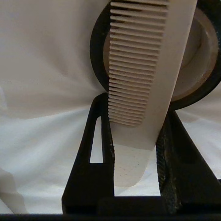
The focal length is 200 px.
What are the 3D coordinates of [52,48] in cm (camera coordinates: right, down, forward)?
(-2.7, -2.9, 9.5)

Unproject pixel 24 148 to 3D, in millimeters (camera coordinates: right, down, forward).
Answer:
(-56, 25, 131)

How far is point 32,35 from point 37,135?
0.199 ft

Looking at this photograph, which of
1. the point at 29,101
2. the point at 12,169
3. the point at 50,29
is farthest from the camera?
the point at 12,169

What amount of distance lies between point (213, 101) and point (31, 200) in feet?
0.517

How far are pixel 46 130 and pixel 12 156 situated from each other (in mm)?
34

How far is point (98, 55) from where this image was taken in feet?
0.300

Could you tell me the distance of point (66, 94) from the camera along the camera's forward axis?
109 millimetres

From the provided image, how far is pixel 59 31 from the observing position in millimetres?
90

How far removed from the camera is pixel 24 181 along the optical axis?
15.2 centimetres

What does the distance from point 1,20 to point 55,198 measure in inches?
5.44

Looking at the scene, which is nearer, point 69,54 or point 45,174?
point 69,54

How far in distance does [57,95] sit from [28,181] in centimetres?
8.2

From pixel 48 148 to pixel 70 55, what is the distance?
6.5 cm

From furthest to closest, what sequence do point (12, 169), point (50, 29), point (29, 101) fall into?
1. point (12, 169)
2. point (29, 101)
3. point (50, 29)

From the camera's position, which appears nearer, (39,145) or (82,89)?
(82,89)

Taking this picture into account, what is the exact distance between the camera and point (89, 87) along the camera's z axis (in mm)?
109

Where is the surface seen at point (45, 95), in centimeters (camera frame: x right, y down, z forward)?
(-3.5, -0.8, 10.9)

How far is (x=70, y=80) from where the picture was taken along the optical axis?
105mm

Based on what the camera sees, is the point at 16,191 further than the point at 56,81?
Yes

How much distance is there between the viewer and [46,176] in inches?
5.86

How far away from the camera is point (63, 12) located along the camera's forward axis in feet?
0.282

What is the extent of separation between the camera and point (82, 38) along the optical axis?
3.65 inches
